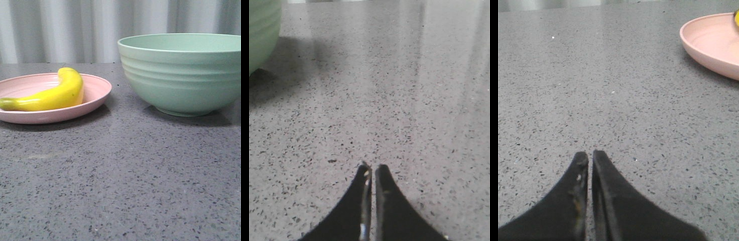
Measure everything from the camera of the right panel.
how much further does the gripper need to advance to be level with the pink plate located at (x=713, y=45)
I need it in m.
About 0.239 metres.
Q: lateral offset of the pink plate located at (x=713, y=45) from the end effector's fingertips. I need it in m.
Right by 0.169 metres.
